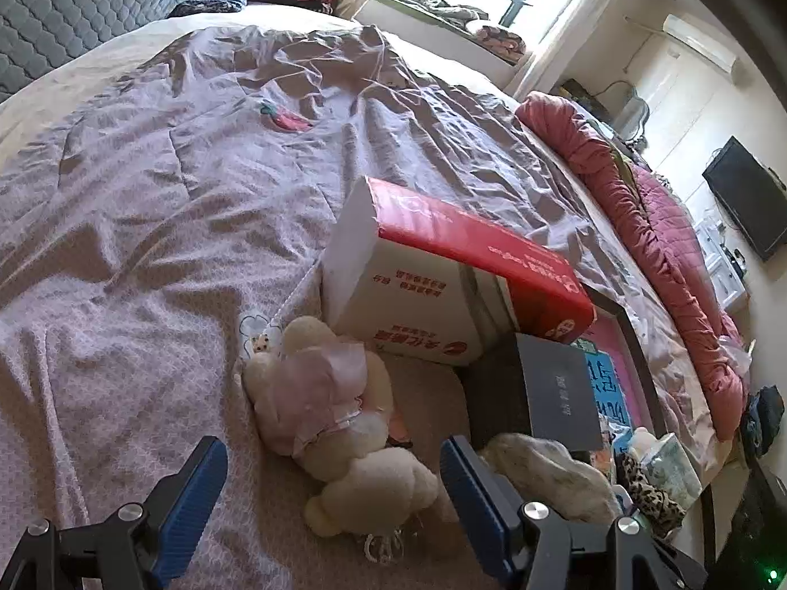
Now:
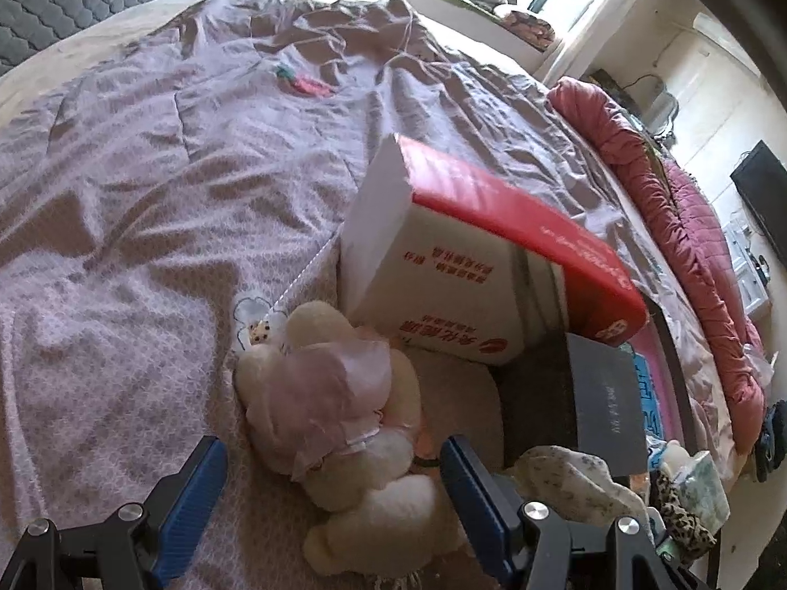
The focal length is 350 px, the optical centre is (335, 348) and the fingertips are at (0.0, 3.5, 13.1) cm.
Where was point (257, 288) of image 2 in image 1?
[256, 308]
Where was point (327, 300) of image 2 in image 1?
[314, 315]
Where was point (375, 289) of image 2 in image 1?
[352, 305]
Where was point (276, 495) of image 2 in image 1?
[279, 473]
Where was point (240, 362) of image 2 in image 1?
[247, 367]
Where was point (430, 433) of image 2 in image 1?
[402, 421]
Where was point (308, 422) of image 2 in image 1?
[304, 408]
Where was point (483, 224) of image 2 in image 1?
[436, 250]
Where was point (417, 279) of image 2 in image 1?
[385, 296]
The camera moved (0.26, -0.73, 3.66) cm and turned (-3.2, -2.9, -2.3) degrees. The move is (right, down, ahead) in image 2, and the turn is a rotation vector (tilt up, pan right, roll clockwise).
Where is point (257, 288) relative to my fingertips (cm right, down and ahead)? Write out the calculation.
Same point in image 1: (256, 308)
Lens distortion: small
Corrected for the turn = (256, 308) rotated by (3.2, 2.9, 2.3) degrees = (276, 286)
Parallax in x = 276 − 257 = 19 px
Pixels from centre = 276 − 335 = -59 px
Depth = (focal length × move right − pixels from centre × move ahead) ÷ parallax = (350 × 0.26 − (-59) × 3.66) ÷ 19 = (91 − (-215.94)) ÷ 19 = 306.94 ÷ 19 = 16.2 cm
Right of the camera ≈ -3.7 cm
Down from the camera ≈ -2.9 cm
Offset = (right, down, depth) − fingertips = (-3.7, -2.9, 16.2) − (0.0, 3.5, 13.1) = (-3.7, -6.4, 3.1) cm
Between the fingers? no
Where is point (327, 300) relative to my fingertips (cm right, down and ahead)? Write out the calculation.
Same point in image 1: (314, 315)
Lens distortion: small
Corrected for the turn = (314, 315) rotated by (3.2, 2.9, 2.3) degrees = (333, 295)
Parallax in x = 333 − 327 = 6 px, too small to triangulate
Depth ≈ 17.6 cm
Right of the camera = (x − centre x) × depth ÷ focal length = (327 − 335) × 17.6 ÷ 350 = -0.4 cm
Down from the camera = (y − centre y) × depth ÷ focal length = (300 − 348) × 17.6 ÷ 350 = -2.4 cm
Offset = (right, down, depth) − fingertips = (-0.4, -2.4, 17.6) − (0.0, 3.5, 13.1) = (-0.4, -5.9, 4.5) cm
Between the fingers? no
